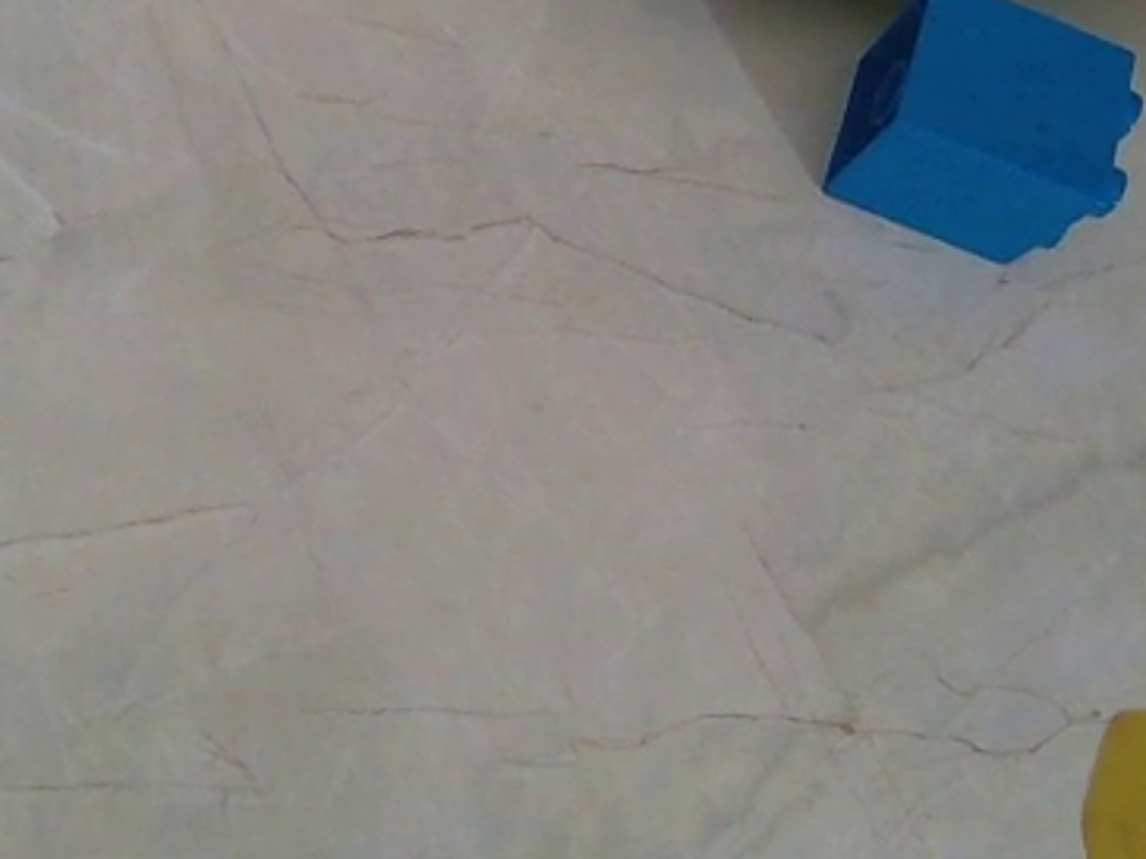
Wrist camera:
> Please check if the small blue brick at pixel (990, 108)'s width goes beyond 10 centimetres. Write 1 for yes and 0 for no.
0
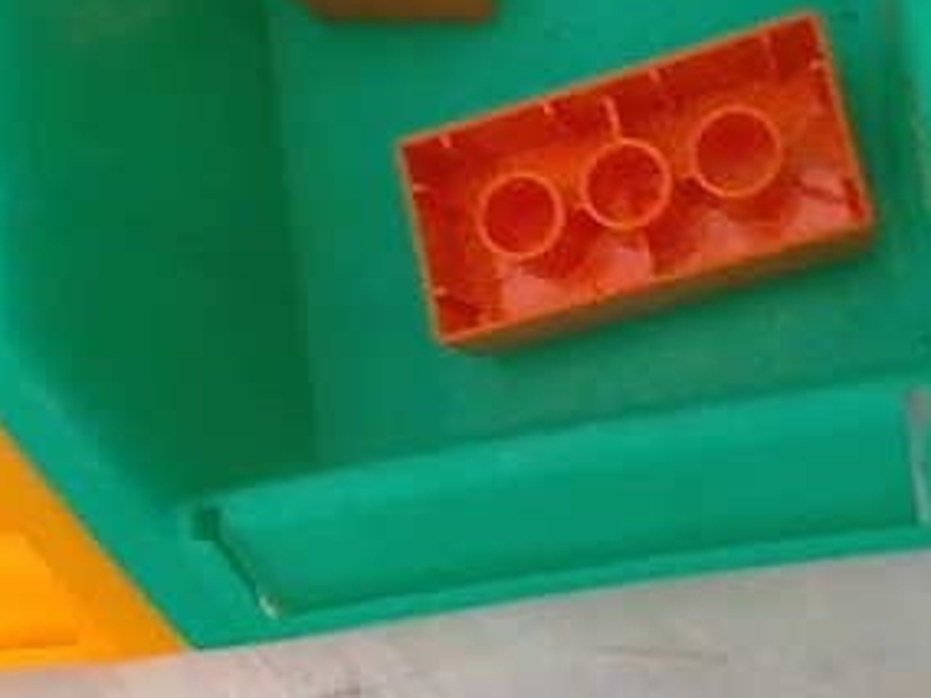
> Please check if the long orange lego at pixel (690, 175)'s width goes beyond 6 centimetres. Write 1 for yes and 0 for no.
0
